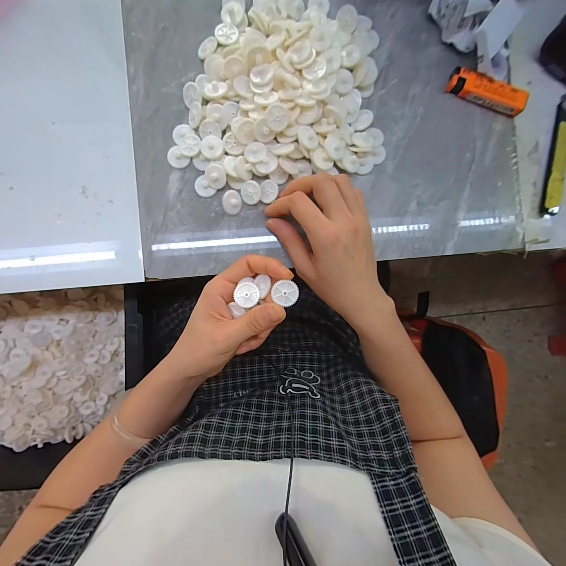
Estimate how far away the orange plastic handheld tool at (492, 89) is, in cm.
27.8
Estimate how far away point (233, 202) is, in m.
0.25
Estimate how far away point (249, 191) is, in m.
0.26
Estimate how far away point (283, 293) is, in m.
0.21
